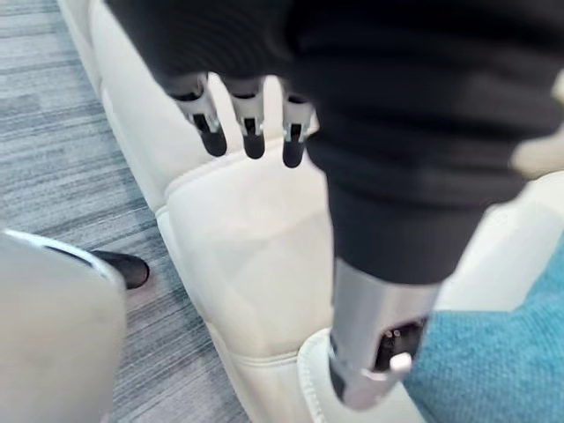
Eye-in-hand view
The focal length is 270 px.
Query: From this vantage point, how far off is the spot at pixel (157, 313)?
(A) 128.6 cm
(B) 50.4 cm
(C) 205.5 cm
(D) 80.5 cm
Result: B
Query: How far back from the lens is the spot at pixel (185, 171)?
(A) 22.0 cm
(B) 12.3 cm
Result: A
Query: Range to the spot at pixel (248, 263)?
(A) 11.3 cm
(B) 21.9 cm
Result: B
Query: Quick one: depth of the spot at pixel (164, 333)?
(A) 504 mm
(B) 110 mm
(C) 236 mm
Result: A
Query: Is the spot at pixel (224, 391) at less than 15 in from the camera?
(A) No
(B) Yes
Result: A
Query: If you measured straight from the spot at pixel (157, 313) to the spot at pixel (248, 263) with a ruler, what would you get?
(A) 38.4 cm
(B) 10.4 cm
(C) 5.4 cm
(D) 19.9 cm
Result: A
